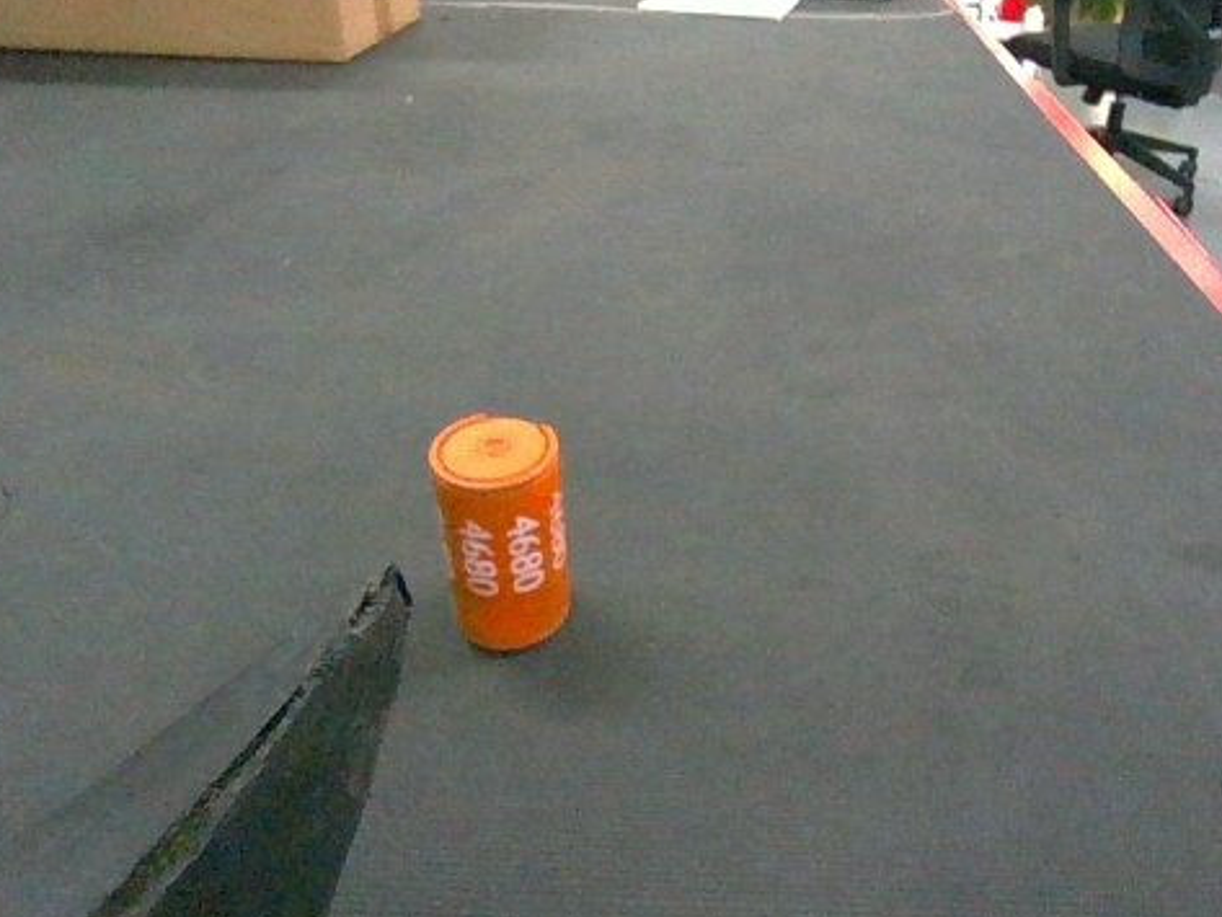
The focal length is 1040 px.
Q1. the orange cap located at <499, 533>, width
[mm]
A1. Maybe 42 mm.

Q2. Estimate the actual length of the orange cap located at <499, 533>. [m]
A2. 0.091 m end to end.

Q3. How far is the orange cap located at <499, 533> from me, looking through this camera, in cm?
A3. That's 36.6 cm.

